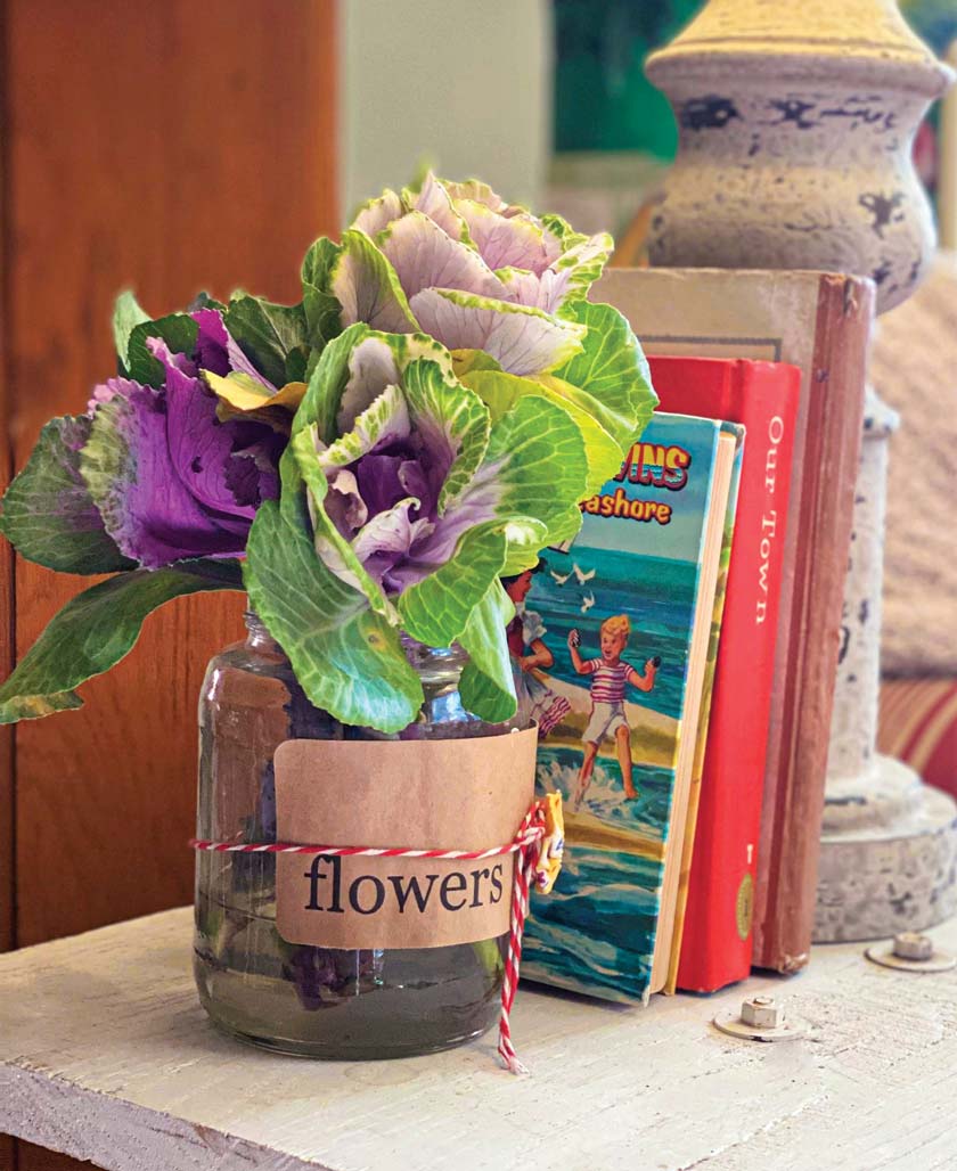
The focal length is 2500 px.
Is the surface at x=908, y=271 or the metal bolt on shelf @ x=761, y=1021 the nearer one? metal bolt on shelf @ x=761, y=1021
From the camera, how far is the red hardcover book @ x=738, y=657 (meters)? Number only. 0.85
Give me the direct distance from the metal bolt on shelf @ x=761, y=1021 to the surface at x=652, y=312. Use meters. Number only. 0.26
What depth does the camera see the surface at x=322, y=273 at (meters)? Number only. 0.76
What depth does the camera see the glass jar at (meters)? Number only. 0.78
